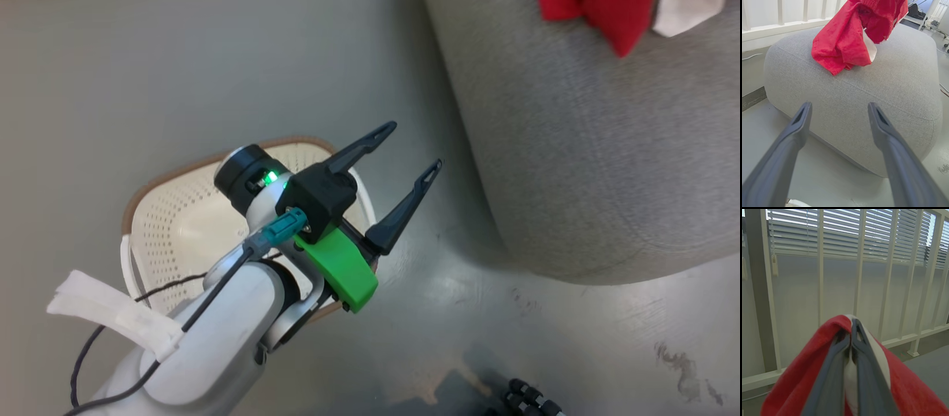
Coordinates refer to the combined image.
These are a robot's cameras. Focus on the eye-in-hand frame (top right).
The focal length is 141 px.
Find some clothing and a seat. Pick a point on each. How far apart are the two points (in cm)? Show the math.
Clothing: pixel (846, 42), depth ~ 32.5 cm
Seat: pixel (852, 95), depth ~ 33.9 cm
Offset in the image plane ~ 12.2 cm
Depth offset = 33.9 - 32.5 = 1.4 cm
Total distance = sqrt(offset in the image plane**2 + depth offset**2) = sqrt(12.2**2 + 1.4**2) = 12.3 cm
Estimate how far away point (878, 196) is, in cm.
45.9
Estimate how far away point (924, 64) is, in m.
0.477
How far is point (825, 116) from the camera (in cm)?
38.7
